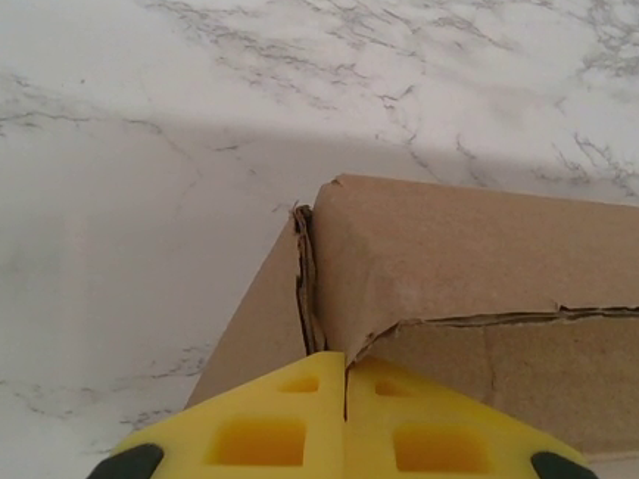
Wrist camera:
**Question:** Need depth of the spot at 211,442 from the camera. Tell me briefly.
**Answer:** Somewhere near 2.7 in.

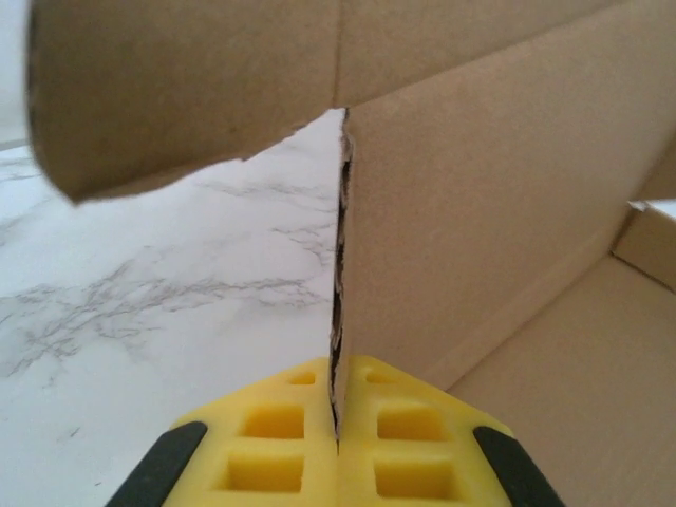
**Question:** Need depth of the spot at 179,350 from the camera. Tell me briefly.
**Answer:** Somewhere near 10.2 in.

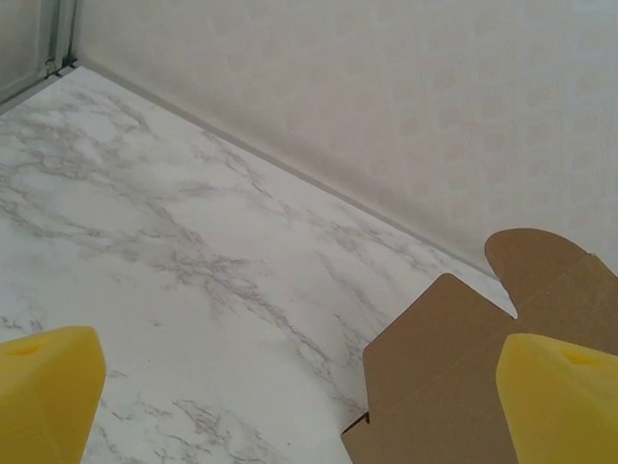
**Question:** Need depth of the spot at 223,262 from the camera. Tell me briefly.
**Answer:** Somewhere near 17.7 in.

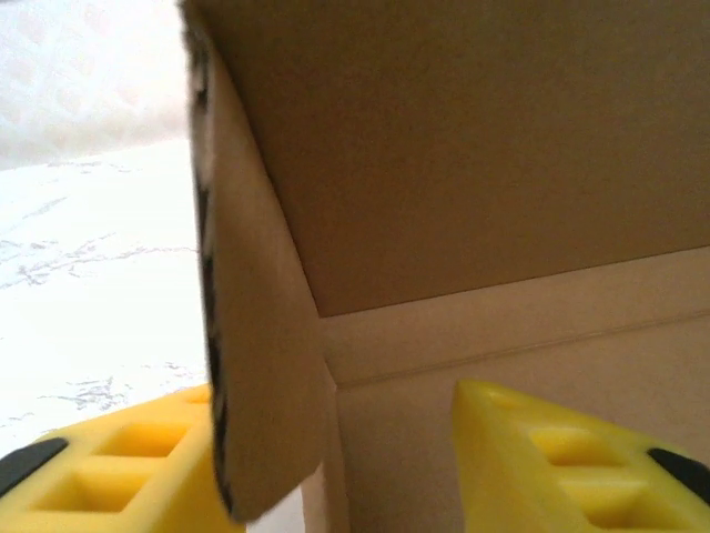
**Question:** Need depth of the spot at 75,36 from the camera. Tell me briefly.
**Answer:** Somewhere near 17.2 in.

